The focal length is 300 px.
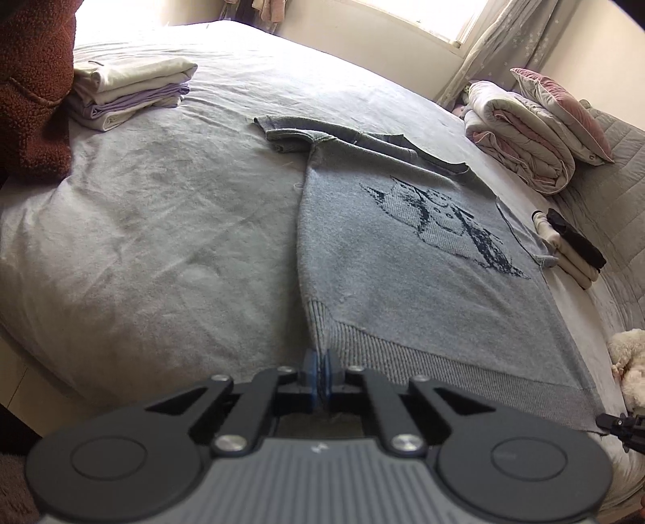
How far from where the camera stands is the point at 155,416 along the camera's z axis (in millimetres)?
65

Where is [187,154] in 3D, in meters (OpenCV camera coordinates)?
(-0.142, -0.141, 0.286)

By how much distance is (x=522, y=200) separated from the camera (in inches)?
28.59

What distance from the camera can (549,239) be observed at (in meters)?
0.537

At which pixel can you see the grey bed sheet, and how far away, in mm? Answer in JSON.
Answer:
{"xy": [161, 226], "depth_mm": 216}

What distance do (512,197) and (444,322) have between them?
674mm

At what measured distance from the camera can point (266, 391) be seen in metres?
0.085

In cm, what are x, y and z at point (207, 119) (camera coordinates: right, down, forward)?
(-15.2, -22.7, 35.3)

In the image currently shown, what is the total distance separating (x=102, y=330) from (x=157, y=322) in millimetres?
38

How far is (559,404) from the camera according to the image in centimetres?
23.9

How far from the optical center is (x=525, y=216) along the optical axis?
634 millimetres

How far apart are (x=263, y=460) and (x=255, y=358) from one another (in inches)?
5.01

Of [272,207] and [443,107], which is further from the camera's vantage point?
[443,107]

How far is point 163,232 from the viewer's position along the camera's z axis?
21.4 cm

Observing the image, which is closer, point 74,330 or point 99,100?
point 74,330

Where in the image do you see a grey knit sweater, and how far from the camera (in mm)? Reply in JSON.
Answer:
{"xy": [403, 258], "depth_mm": 301}

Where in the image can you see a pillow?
(568,112)

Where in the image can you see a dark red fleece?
(32, 81)

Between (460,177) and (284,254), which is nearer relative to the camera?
(284,254)

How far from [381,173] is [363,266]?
219mm

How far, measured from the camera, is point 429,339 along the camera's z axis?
229 millimetres
